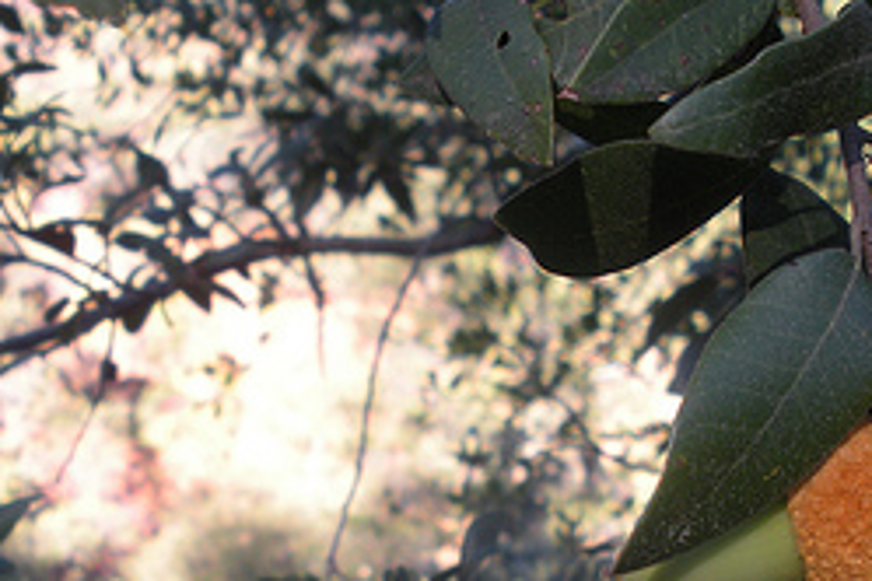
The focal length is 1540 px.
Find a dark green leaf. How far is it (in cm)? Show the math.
Position in the image: (768, 404)
Endpoints: (628, 572), (859, 274)
Size in the image = sqrt((859 - 628)**2 + (572 - 274)**2) = 377 px
Physical size ~ 4.7 cm
Distance = focal length * physical size / size in the image = 1540 * 4.7 / 377 = 19.2 cm
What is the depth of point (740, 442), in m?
0.189
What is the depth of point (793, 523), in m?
0.219
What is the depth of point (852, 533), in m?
0.214
